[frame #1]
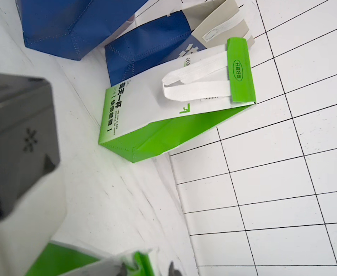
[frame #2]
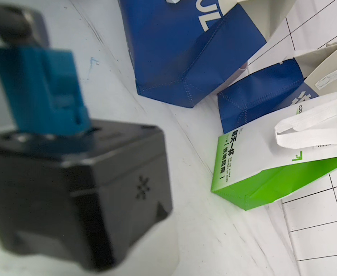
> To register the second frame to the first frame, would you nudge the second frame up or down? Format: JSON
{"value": "up"}
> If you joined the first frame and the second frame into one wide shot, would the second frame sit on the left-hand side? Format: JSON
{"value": "yes"}
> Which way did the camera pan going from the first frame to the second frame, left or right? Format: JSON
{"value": "left"}
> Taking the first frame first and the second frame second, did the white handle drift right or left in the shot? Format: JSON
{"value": "right"}
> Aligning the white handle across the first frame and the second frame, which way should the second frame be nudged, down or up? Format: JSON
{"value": "up"}
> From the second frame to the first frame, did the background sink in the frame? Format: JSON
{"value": "no"}
